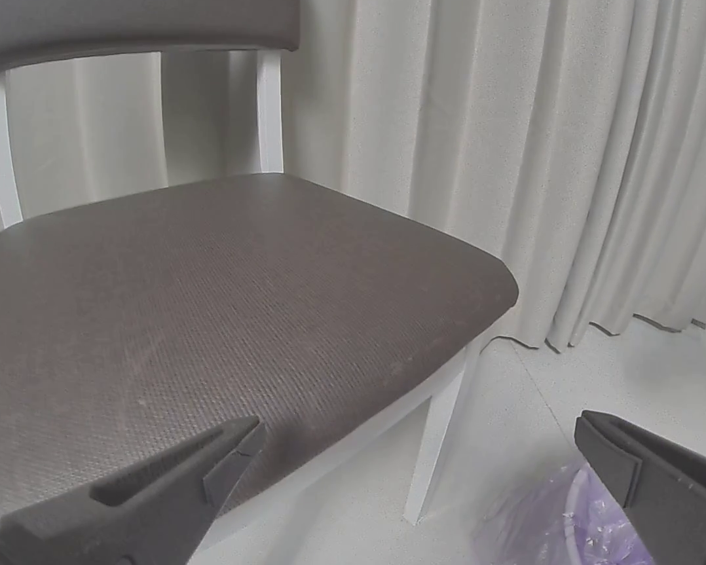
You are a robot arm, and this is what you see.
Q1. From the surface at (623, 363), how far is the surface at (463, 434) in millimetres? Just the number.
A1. 519

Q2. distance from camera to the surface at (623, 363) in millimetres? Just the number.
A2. 718

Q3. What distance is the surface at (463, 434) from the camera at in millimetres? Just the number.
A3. 600

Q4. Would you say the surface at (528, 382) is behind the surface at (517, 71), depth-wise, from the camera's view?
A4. yes

